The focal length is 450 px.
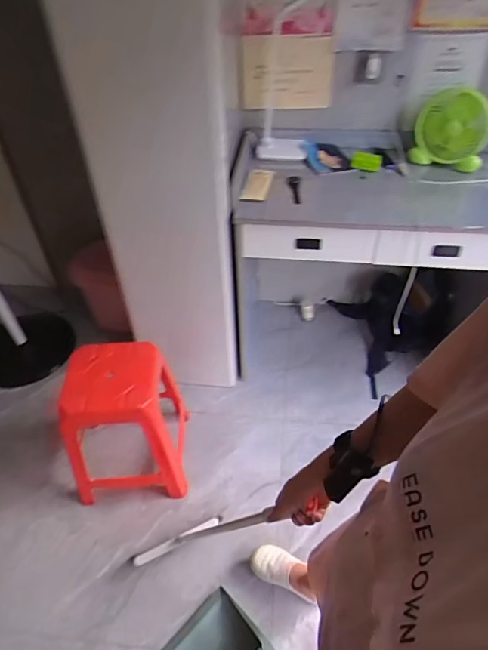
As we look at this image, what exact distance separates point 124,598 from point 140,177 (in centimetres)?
134.5

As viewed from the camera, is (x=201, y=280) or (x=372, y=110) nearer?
(x=372, y=110)

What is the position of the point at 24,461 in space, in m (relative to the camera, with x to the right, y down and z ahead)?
(-0.781, 0.488, 1.586)

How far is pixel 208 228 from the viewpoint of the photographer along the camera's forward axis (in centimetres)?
174.6

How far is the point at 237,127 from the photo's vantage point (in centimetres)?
146.9

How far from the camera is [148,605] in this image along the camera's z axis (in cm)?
116.7

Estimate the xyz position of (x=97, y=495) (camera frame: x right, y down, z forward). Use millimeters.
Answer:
(-446, 520, 1348)

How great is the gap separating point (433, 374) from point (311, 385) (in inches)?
52.14

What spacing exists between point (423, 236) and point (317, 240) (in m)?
0.279

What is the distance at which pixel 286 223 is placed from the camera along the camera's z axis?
48.63 inches

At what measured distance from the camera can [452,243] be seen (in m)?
1.199

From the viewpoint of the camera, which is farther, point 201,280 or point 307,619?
point 201,280

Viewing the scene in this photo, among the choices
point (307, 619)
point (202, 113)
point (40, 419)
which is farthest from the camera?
point (40, 419)

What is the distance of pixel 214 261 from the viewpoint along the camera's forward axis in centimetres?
182.4

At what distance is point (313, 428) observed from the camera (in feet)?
5.178

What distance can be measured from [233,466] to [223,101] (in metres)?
1.204

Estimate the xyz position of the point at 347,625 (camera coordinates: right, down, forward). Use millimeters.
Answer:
(96, 280, 407)

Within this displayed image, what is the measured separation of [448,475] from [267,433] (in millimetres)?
1320

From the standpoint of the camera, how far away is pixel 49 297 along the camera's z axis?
192.6 cm

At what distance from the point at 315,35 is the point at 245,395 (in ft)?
3.890

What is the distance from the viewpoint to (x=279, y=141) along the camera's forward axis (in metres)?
1.485

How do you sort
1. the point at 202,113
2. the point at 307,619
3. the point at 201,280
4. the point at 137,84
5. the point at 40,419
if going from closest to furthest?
1. the point at 307,619
2. the point at 137,84
3. the point at 202,113
4. the point at 40,419
5. the point at 201,280

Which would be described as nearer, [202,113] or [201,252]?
[202,113]
